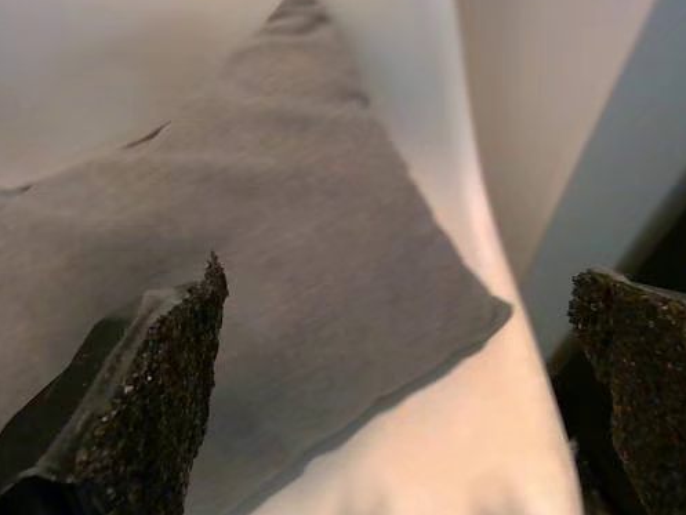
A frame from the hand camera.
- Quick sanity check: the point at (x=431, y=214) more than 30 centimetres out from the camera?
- yep
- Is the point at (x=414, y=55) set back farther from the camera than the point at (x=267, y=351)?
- yep
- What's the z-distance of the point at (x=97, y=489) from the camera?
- It's 6.3 centimetres away.
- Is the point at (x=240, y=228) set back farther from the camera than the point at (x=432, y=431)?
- nope
